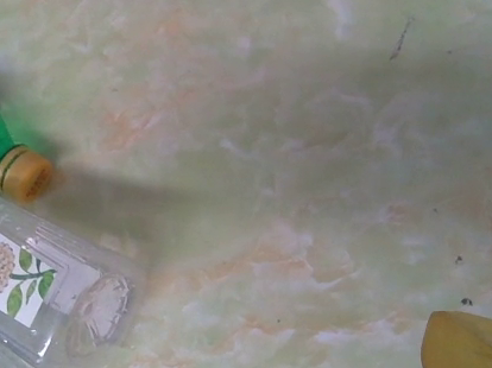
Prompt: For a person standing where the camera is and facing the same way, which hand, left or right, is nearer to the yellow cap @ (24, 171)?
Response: Left.

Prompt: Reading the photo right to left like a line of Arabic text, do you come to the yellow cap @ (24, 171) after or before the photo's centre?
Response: After.

